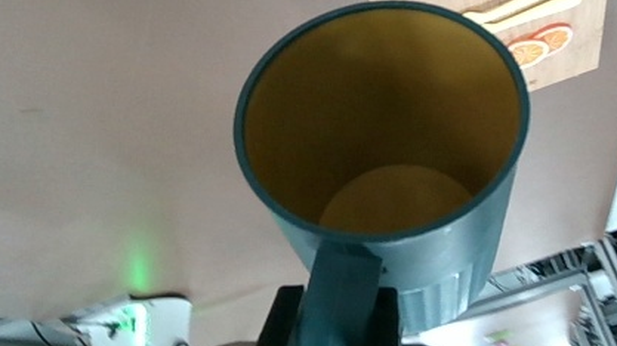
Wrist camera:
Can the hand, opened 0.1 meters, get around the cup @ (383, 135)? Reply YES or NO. YES
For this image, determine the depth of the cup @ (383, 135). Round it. 23 centimeters
